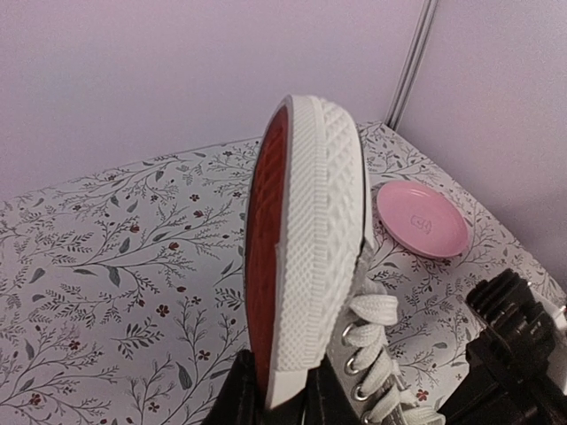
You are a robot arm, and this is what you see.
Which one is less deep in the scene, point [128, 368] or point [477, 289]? point [477, 289]
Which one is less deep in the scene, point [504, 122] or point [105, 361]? point [105, 361]
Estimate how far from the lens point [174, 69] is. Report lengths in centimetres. 46.9
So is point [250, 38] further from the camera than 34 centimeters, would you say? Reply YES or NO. YES
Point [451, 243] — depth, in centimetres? 49.8
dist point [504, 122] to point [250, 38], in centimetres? 59.4
